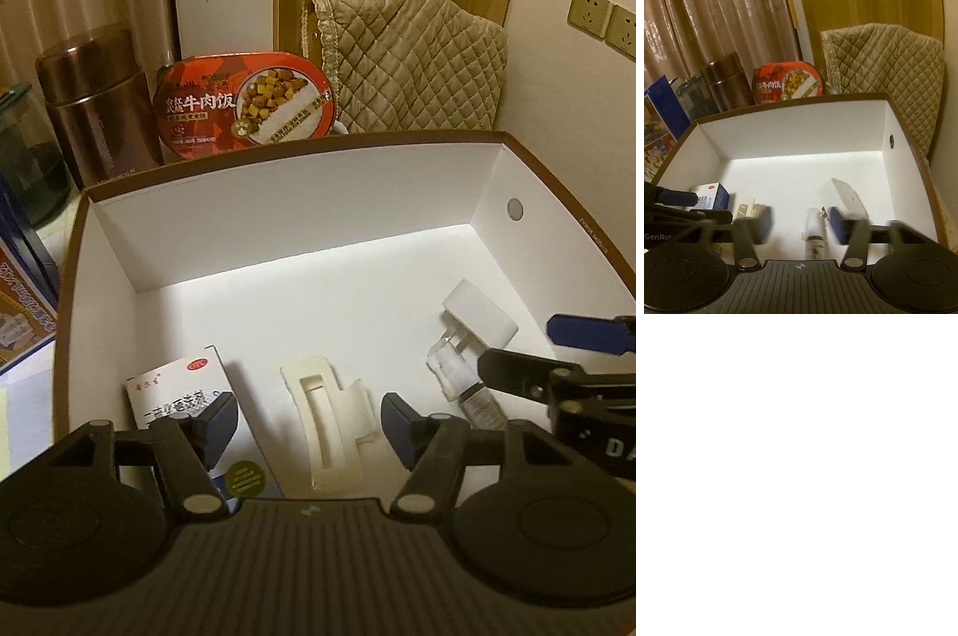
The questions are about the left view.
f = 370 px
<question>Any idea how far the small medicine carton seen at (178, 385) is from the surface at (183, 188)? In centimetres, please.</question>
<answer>Straight line: 12.8 cm.</answer>
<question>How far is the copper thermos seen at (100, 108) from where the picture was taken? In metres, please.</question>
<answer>Roughly 0.263 m from the viewpoint.</answer>
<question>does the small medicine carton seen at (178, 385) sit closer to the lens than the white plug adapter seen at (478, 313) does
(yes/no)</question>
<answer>Yes</answer>
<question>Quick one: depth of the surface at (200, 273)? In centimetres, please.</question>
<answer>The depth is 29.5 cm.</answer>
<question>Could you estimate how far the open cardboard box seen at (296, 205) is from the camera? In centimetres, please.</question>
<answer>Close to 26.7 cm.</answer>
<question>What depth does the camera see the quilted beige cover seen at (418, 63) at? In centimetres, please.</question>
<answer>It's roughly 44.5 cm from the lens.</answer>
